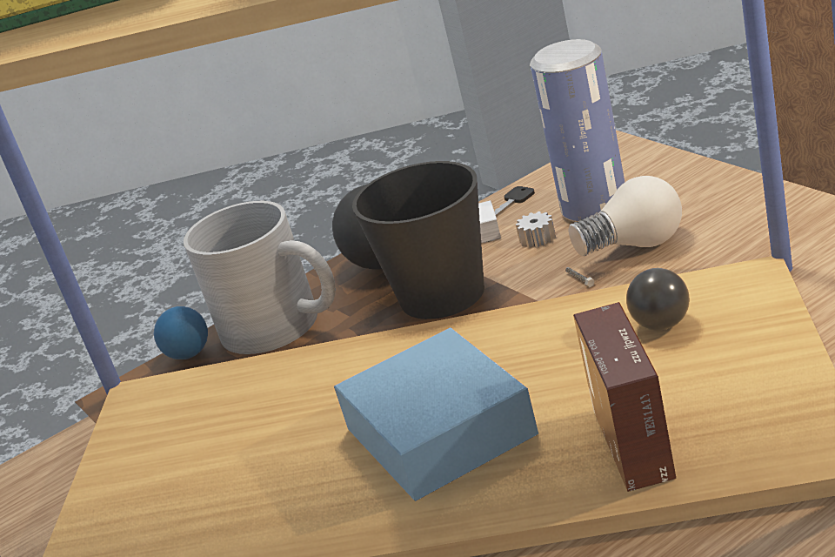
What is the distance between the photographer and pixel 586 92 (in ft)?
3.01

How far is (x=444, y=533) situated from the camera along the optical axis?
2.268ft

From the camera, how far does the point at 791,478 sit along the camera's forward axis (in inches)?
26.12

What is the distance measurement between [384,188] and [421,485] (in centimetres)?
28.1

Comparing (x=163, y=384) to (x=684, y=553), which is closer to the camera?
(x=684, y=553)

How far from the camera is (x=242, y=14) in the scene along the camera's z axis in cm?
53.7

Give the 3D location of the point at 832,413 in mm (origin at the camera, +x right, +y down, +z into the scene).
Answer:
(230, 75, 699)

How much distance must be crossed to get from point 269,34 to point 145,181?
0.58 metres

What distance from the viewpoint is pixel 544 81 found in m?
0.92

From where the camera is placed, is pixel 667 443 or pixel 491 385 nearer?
pixel 667 443

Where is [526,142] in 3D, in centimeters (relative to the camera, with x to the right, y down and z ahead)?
(26.7, -33.3, 308.3)

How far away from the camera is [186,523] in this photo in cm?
75.4

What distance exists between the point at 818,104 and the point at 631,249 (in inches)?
13.73

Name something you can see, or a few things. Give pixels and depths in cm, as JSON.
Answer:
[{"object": "can", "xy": [577, 125], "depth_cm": 92.9}, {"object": "box", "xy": [625, 396], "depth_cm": 65.3}]

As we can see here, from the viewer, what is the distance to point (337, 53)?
11.437 feet

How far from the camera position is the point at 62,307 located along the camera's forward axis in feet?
10.22

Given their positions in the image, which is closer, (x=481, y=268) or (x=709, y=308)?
(x=709, y=308)

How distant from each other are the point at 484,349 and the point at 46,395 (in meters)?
2.12
